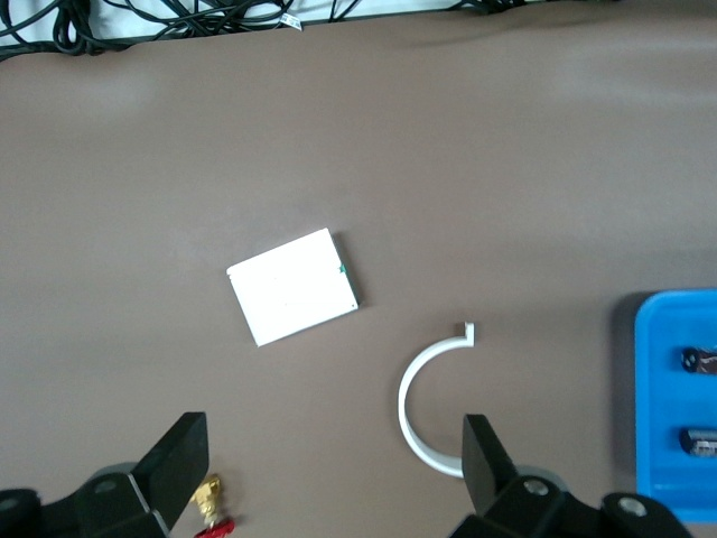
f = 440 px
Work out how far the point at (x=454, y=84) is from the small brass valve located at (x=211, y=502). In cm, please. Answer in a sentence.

The Euclidean distance from the point at (x=454, y=84) to the small brass valve located at (x=211, y=502) measures 60.0 centimetres.

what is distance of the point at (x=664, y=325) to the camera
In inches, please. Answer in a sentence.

In camera coordinates, the point at (x=664, y=325) has a depth of 19.8 inches.

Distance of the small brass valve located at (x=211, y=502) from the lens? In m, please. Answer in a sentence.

The distance from the camera to the small brass valve located at (x=211, y=502) is 0.552 metres.

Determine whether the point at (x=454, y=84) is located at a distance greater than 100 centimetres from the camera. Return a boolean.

False

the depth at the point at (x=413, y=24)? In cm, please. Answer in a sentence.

The camera sees the point at (x=413, y=24) at a depth of 51.0 centimetres.

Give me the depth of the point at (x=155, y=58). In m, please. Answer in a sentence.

From the viewpoint of this photo, the point at (x=155, y=58) is 0.541 metres away.

